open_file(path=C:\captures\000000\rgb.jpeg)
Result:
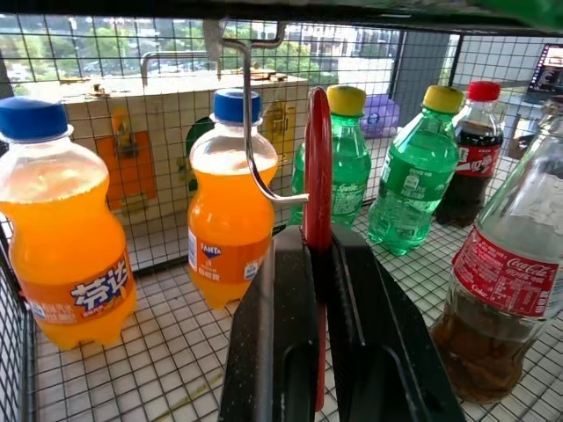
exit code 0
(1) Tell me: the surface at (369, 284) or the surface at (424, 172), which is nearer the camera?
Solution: surface at (369, 284)
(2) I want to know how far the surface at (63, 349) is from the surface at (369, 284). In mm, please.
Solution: 252
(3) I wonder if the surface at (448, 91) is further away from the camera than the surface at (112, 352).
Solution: yes
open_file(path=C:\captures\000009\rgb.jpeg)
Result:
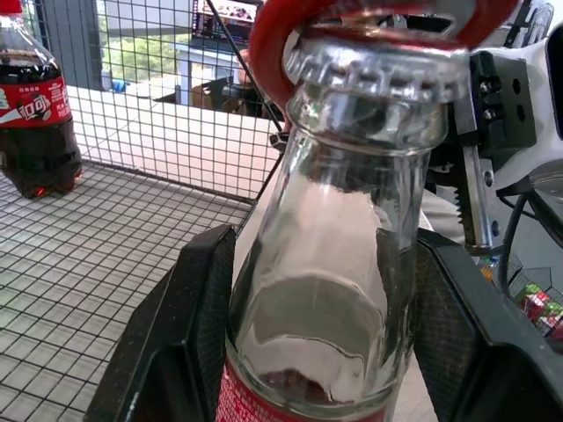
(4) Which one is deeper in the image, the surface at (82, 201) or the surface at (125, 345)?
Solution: surface at (82, 201)
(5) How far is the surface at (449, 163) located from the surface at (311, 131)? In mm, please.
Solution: 90
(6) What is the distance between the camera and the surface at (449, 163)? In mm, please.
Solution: 138
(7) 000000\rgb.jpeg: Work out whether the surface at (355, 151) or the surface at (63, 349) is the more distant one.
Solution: surface at (355, 151)
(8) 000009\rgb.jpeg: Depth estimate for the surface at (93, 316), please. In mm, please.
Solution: 216
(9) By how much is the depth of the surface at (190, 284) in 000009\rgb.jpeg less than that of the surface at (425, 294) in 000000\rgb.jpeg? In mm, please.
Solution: 237
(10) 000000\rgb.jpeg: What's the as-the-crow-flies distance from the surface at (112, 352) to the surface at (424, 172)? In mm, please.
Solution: 292
